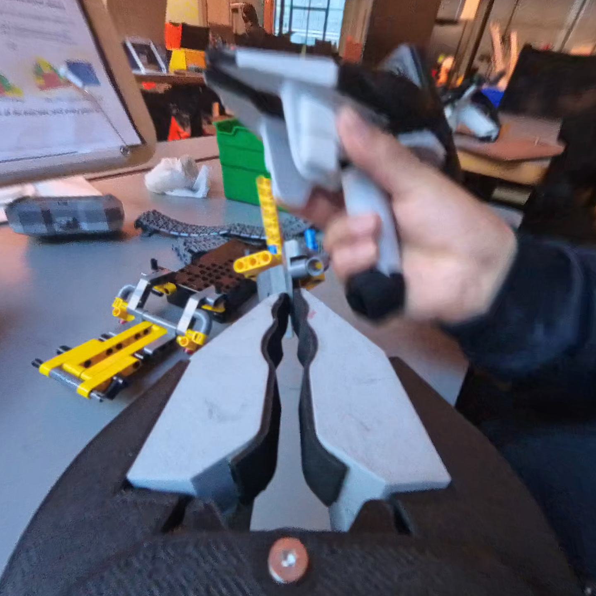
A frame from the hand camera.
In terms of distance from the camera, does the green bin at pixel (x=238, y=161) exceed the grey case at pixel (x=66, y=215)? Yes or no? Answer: Yes
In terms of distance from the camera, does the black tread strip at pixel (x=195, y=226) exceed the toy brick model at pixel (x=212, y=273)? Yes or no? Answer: Yes
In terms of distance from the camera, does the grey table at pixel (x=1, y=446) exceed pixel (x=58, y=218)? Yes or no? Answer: No
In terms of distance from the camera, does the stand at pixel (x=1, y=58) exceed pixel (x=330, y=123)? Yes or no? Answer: Yes
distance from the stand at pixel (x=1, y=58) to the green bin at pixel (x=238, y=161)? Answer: Around 25.7 centimetres.
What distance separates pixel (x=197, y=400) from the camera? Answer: 7.9 centimetres from the camera.
